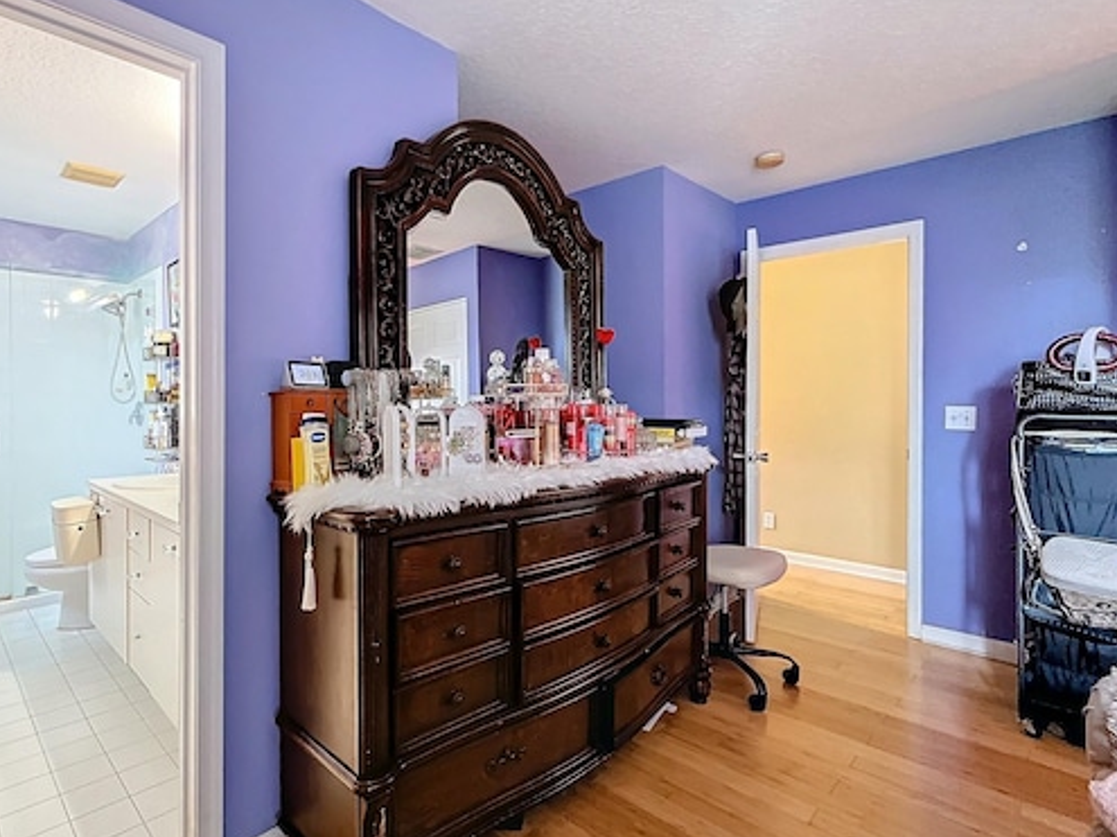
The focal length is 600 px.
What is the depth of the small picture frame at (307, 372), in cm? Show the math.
Endpoints: (285, 374), (327, 373)
Real size ≈ 11.8 cm
Size in the image = √((327 − 285)² + (374 − 373)²) = 42 px
Depth = focal length × real size ÷ size in the image = 600 × 11.8 ÷ 42 = 168.6 cm
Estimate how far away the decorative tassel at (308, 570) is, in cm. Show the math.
Endpoints: (309, 526), (308, 613)
Real size ≈ 20.8 cm
Size in the image = √((309 − 308)² + (613 − 526)²) = 87 px
Depth = focal length × real size ÷ size in the image = 600 × 20.8 ÷ 87 = 143.4 cm
